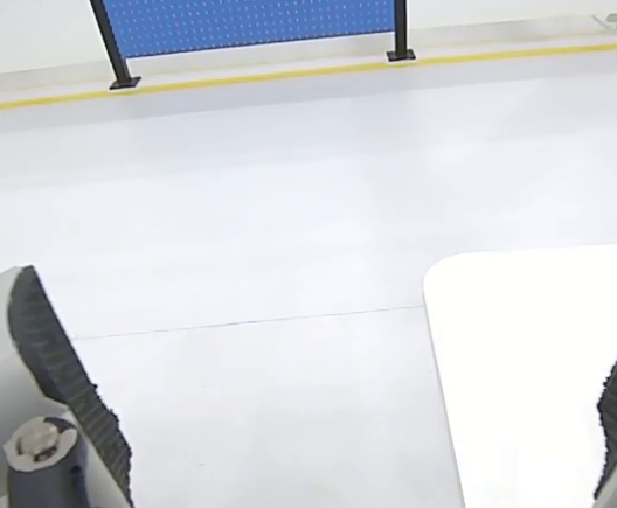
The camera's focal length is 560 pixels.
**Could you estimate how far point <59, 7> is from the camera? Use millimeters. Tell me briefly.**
Point <59, 7> lies at roughly 2608 mm from the camera.

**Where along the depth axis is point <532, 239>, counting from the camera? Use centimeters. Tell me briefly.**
Point <532, 239> sits 155.7 cm from the camera.

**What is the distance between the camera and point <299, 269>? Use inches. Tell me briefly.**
In this image, the depth of point <299, 269> is roughly 61.5 in.

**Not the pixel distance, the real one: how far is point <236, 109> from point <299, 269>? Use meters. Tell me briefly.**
As the crow flies, point <236, 109> to point <299, 269> is 1.134 m.

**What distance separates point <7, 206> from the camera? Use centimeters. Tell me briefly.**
The distance between the lens and point <7, 206> is 198.6 cm.

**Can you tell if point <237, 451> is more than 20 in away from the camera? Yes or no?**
yes

